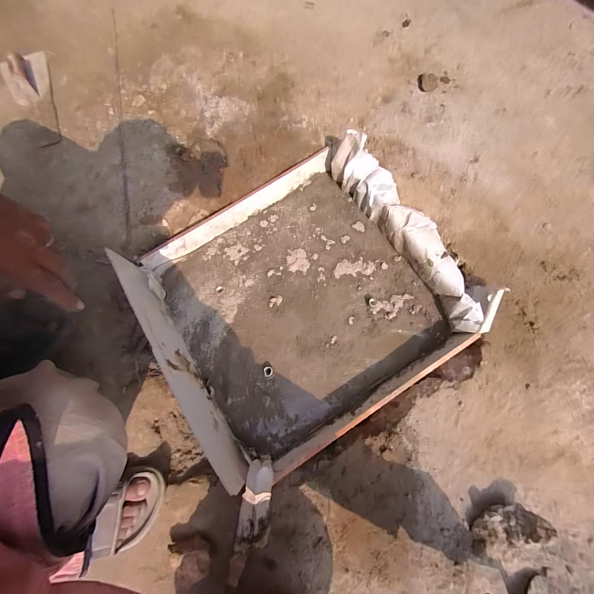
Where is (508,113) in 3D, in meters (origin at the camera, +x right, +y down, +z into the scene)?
(0.541, -0.470, 0.761)

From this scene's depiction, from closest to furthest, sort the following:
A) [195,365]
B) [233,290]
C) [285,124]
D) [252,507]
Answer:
1. [252,507]
2. [195,365]
3. [233,290]
4. [285,124]

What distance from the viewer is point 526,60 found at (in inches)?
31.65

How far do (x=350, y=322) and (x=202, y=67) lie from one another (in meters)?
0.767

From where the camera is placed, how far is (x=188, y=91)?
0.737m

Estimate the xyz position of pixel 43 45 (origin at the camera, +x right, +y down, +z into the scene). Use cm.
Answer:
(-65.6, -65.2, 77.1)

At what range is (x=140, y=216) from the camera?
0.649m

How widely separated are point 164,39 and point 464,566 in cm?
130.5

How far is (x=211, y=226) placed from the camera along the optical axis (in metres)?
0.652

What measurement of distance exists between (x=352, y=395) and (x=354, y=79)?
0.795 meters

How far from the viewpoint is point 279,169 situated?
704mm

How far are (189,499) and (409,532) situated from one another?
0.366m

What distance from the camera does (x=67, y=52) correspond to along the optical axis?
30.01 inches

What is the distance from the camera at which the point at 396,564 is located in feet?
1.561

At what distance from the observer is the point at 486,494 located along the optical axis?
506 mm

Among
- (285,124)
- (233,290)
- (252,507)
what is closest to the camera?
(252,507)

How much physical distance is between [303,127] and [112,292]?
0.576 m

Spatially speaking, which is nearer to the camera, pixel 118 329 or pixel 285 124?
pixel 118 329

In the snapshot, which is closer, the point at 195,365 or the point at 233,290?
the point at 195,365

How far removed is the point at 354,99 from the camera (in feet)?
2.512

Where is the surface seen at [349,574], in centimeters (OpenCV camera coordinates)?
(8.3, 43.8, 46.9)

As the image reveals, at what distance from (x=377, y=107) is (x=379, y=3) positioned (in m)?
0.384

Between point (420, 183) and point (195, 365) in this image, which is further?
point (420, 183)
